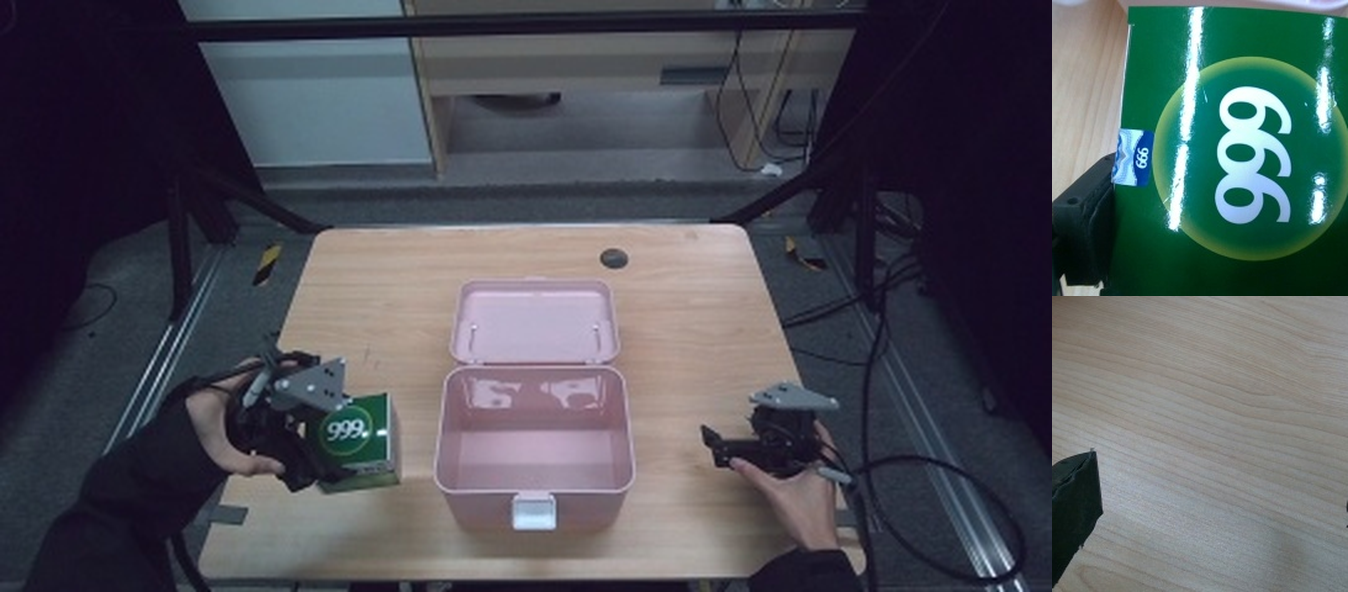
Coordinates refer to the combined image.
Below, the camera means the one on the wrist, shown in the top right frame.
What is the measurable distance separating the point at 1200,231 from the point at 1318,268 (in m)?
0.033

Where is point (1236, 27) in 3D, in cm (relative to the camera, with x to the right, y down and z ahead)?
(1.1, -3.5, 7.7)

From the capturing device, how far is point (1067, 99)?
0.896ft

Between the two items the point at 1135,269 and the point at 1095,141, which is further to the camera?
the point at 1095,141

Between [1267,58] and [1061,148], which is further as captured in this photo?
[1061,148]

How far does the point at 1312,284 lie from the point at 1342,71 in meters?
0.060

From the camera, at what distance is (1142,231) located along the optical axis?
0.074m

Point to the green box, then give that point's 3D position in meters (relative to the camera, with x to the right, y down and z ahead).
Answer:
(1247,153), at (0.013, 0.002, 0.074)

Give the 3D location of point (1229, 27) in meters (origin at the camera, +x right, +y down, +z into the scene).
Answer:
(0.009, -0.035, 0.077)

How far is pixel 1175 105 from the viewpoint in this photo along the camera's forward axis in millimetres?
76

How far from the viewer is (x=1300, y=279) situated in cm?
7.0

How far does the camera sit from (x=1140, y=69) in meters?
0.078

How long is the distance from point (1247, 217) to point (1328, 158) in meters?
0.028

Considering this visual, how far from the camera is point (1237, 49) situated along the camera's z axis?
0.252 feet

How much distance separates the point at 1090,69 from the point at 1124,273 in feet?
0.813

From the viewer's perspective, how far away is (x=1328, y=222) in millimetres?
71

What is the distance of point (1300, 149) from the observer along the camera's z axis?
0.241 ft
